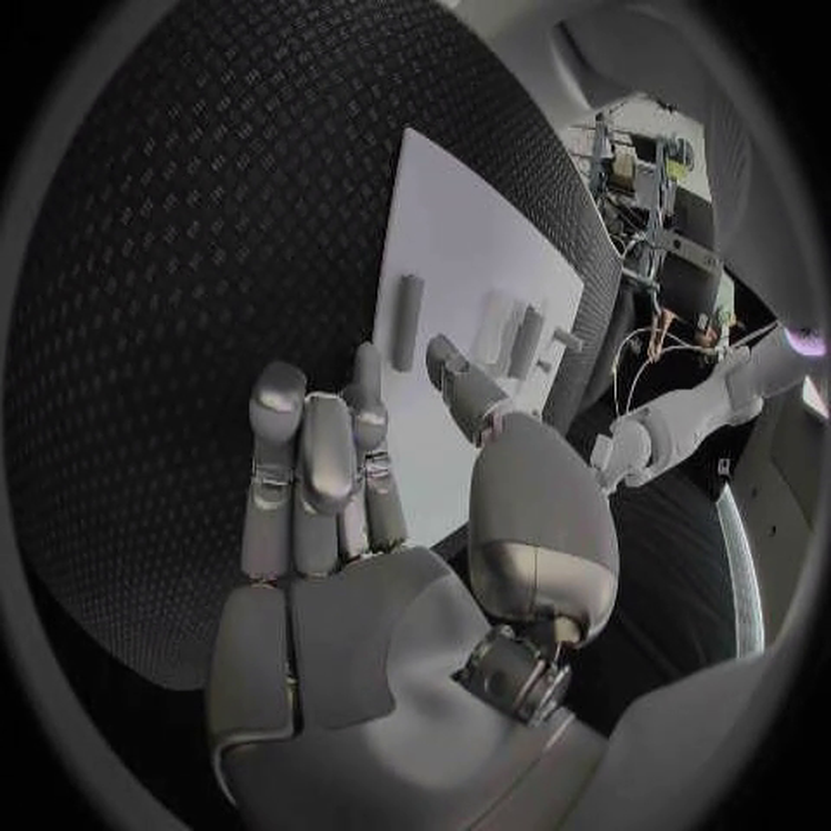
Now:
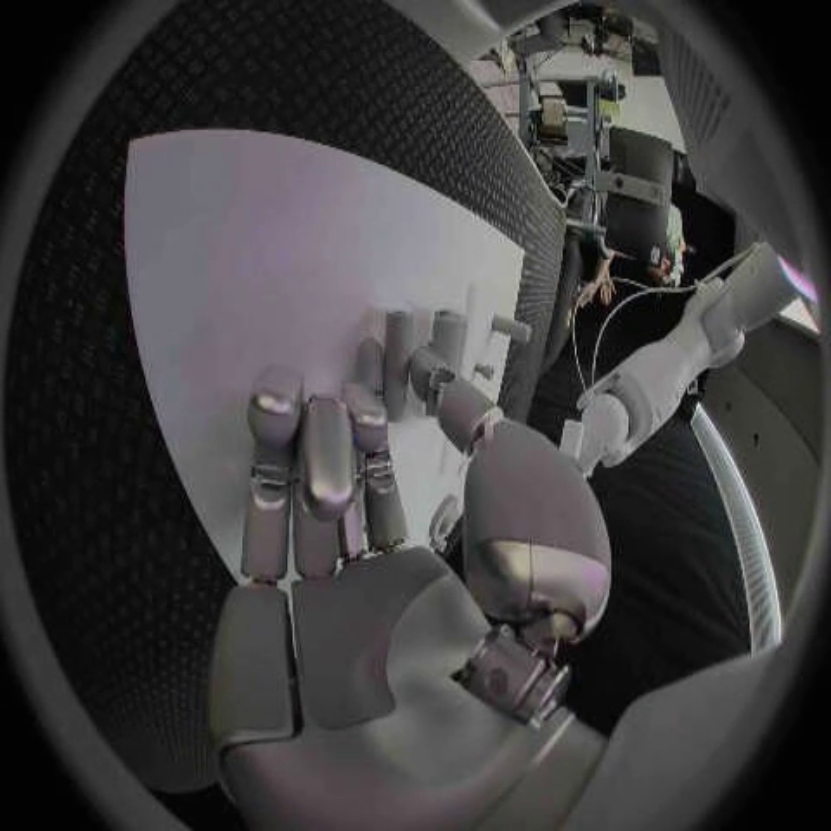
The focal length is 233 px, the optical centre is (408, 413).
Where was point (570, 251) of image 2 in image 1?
[624, 300]
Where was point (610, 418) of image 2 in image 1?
[636, 442]
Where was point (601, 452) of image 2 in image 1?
[625, 470]
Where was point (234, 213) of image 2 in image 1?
[447, 202]
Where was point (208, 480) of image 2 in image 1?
[386, 347]
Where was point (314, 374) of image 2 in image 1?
[459, 313]
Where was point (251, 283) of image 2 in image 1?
[447, 244]
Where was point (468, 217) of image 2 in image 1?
[550, 249]
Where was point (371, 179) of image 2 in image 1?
[506, 211]
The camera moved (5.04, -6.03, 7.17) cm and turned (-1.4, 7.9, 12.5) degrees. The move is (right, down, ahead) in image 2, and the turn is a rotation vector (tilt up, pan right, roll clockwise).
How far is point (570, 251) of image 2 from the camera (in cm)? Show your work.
Match in image 1: (624, 300)
Lens distortion: too large to triangulate
Depth: about 103.7 cm
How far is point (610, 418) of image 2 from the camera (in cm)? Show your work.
Match in image 1: (636, 442)
Lens distortion: too large to triangulate
Depth: about 27.7 cm
